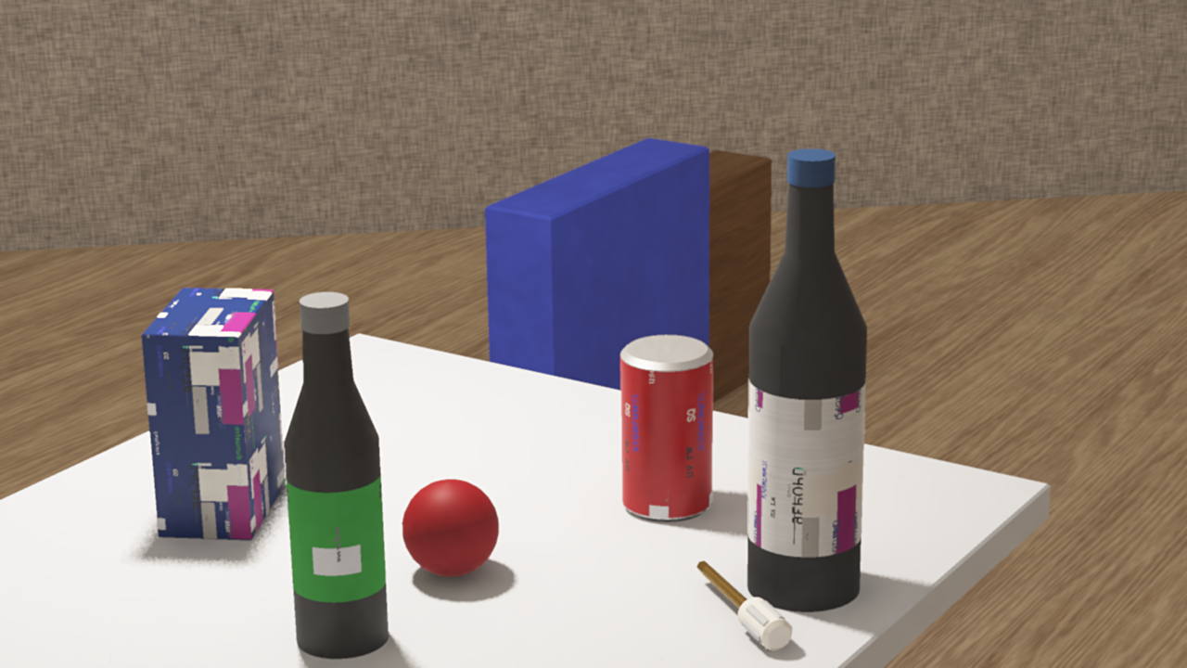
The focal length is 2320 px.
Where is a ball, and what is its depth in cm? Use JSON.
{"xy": [450, 527], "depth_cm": 155.1}
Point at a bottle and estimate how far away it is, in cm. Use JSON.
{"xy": [334, 495], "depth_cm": 143.9}
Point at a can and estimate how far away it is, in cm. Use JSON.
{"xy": [667, 428], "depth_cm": 164.0}
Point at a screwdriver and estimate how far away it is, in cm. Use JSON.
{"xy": [752, 612], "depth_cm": 148.5}
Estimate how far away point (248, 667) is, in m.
1.468
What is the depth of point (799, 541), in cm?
151.3
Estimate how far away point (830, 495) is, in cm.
150.4
